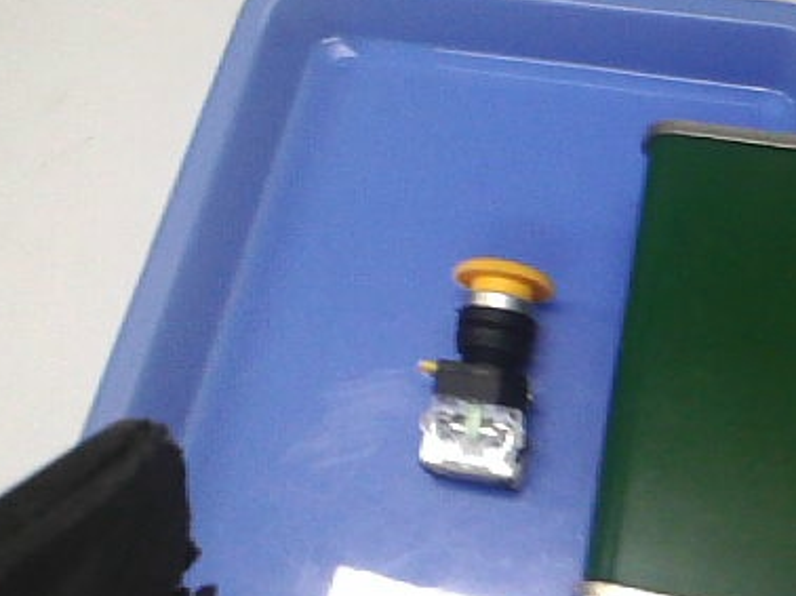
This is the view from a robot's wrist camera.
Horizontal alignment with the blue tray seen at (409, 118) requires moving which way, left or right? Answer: left
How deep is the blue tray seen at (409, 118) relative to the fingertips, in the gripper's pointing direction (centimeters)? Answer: 33.1
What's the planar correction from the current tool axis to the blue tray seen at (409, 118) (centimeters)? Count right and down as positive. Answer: (-5.0, 3.1)
